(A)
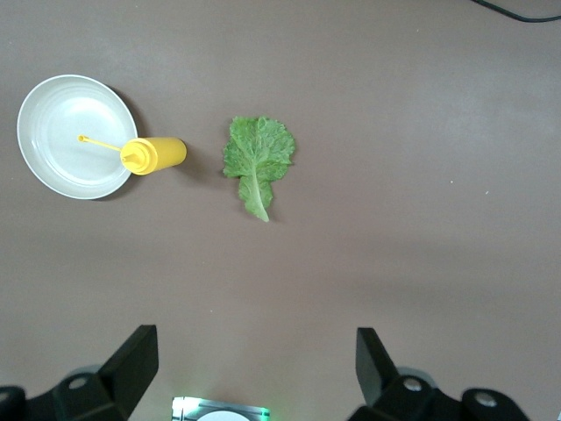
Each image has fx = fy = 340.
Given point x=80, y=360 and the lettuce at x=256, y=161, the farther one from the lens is point x=80, y=360.
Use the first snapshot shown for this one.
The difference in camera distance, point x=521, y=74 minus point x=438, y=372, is -0.114 meters.
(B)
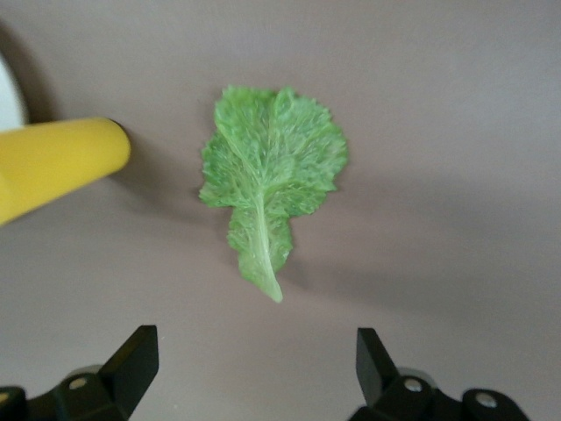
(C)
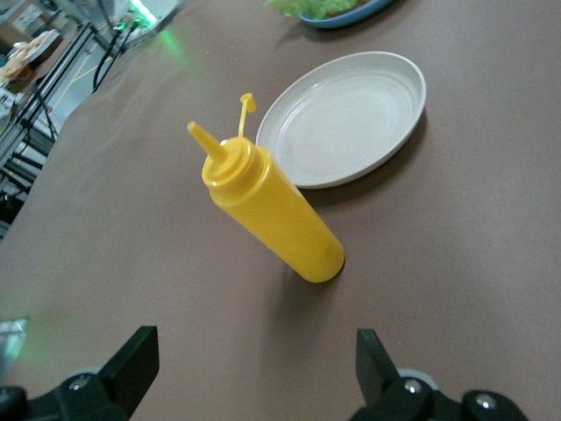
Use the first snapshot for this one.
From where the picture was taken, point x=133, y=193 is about 0.592 meters away.
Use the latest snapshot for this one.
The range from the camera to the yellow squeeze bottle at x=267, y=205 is 0.213 meters.
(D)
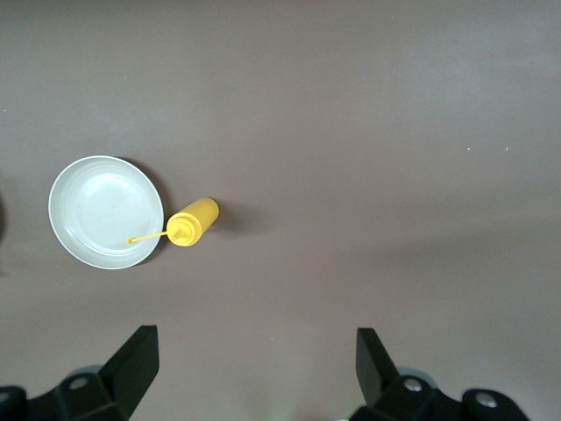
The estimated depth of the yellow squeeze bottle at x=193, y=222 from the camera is 0.457 meters.
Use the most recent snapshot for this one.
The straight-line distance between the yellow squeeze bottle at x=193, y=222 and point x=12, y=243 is 0.411 meters.
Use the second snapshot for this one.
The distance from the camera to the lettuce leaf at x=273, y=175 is 0.277 meters.
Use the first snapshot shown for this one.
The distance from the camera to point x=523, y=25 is 0.525 meters.
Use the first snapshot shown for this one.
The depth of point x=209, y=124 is 0.566 meters.
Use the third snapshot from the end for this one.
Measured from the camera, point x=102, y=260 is 0.328 meters away.
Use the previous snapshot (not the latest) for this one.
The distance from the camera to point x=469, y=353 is 0.224 meters.
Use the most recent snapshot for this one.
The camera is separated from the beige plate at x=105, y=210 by 0.598 meters.
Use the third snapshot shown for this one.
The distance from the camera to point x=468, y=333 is 0.230 meters.
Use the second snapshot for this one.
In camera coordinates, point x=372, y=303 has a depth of 0.331 meters.
